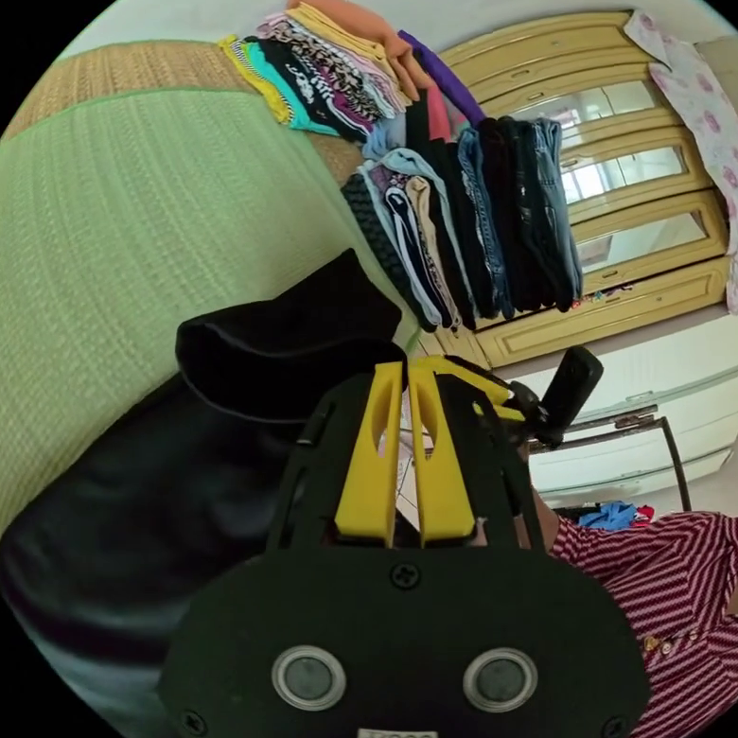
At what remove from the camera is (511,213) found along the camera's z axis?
0.36 metres

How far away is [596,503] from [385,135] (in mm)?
3583

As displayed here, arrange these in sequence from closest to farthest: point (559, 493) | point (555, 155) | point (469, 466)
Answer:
point (469, 466)
point (555, 155)
point (559, 493)

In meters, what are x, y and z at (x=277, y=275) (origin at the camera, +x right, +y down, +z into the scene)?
(-0.124, -0.124, 0.338)

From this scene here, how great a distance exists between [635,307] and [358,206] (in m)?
1.45

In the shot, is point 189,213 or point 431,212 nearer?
point 189,213

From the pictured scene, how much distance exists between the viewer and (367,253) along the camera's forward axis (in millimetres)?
507

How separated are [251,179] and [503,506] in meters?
0.47

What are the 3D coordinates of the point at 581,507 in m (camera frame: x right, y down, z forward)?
(2.339, 1.575, 2.112)

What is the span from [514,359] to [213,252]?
1.58 metres

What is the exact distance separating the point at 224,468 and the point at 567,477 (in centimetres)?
301.5

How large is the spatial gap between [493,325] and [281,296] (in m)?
1.25

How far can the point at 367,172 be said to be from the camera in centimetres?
43.6

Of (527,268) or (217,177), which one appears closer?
(217,177)

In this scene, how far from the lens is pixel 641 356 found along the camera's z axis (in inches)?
38.35

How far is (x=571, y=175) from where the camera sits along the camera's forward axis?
2.517ft

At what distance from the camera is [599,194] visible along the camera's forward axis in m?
0.75

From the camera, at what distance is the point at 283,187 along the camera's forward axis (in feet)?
1.22

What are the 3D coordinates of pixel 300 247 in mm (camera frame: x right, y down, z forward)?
(-108, -183, 379)

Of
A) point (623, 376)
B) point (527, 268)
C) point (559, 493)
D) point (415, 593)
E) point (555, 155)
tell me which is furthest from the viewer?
point (559, 493)

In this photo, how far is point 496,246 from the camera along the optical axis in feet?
1.40

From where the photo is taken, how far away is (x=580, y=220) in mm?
857

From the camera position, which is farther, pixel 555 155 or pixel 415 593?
pixel 555 155
